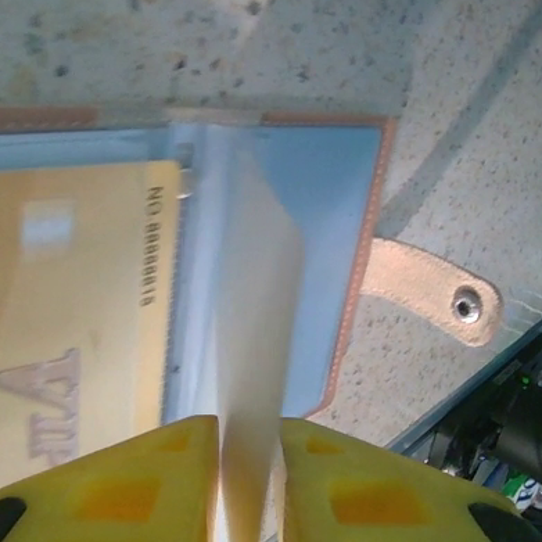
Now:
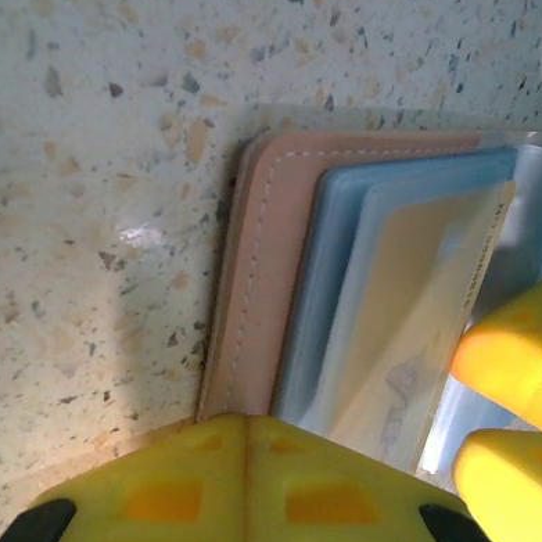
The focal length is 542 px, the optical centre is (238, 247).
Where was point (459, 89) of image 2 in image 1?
[61, 72]
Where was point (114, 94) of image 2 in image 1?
out of view
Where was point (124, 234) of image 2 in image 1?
out of view
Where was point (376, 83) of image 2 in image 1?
out of view
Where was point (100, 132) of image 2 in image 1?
out of view
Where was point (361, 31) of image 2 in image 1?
out of view
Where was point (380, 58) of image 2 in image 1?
out of view
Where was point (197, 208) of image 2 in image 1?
out of view
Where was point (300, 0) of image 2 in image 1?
out of view
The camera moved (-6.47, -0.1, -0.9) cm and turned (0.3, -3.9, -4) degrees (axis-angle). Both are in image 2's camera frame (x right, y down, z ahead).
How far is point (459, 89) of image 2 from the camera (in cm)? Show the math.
Same point in image 1: (61, 72)
Lens distortion: small
Without the rotation = (61, 72) rotated by (-0.3, 3.9, 4) degrees = (113, 68)
Shift in x = 113 - 459 = -346 px
Pixels from centre = 113 - 238 = -125 px
Depth = (focal length * move right - pixels from centre * move ahead) / shift = (542 * (-6.47) - (-125) * (-0.9)) / (-346) = (-3506.74 - 112.5) / (-346) = -3619.24 / (-346) = 10.5 cm
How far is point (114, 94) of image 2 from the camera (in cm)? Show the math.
Same point in image 1: out of view, so can't triangulate
Depth: about 6.0 cm
